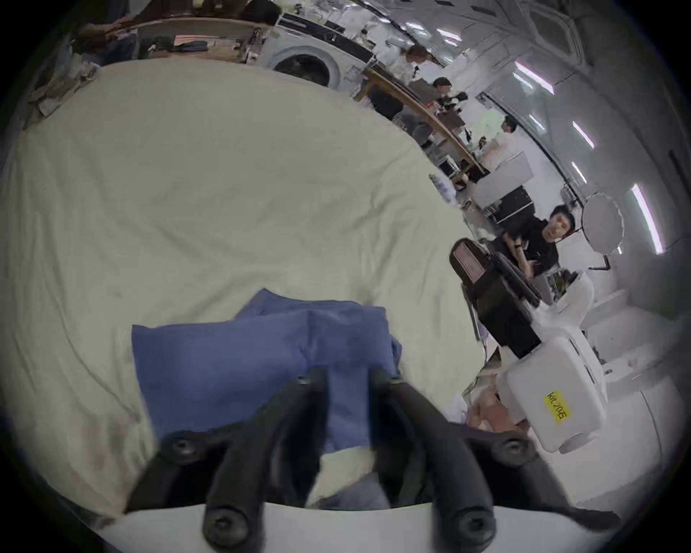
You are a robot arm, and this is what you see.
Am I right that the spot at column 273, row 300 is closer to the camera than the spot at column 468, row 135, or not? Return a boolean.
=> true
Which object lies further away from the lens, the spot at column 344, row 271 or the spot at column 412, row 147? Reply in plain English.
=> That would be the spot at column 412, row 147.
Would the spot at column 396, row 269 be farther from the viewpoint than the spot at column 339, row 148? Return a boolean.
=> false
